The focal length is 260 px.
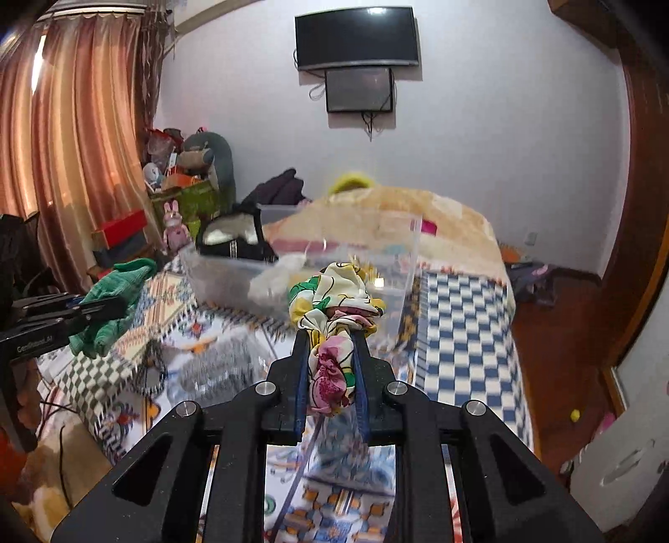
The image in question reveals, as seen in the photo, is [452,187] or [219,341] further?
[452,187]

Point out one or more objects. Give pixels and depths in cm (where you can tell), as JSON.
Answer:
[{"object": "bed", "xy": [468, 334], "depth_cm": 23.4}, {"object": "peach quilt", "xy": [439, 217], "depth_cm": 77.1}, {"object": "clear plastic bin", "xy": [293, 255]}, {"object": "floral scrunchie", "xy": [335, 326], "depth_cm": 11.9}]

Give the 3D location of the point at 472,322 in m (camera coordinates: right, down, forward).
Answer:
(0.159, 0.049, 0.247)

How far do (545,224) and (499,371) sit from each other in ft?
5.951

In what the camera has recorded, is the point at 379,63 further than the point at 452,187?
No

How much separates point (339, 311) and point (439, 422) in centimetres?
7.2

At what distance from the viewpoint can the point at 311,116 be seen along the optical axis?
142.8 centimetres

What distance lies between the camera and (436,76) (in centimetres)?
107.6

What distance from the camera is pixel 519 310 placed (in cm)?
115.8

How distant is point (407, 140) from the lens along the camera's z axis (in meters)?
1.355

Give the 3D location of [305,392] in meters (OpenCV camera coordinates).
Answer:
(-0.007, 0.039, 0.081)

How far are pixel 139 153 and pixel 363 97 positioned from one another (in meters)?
1.716

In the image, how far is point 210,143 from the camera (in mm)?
1569

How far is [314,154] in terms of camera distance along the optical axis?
1.566m

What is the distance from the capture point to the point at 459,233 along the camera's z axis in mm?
730

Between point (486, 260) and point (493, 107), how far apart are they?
119.7 centimetres

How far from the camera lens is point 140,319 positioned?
29.5cm

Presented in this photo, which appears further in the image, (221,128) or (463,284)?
(221,128)
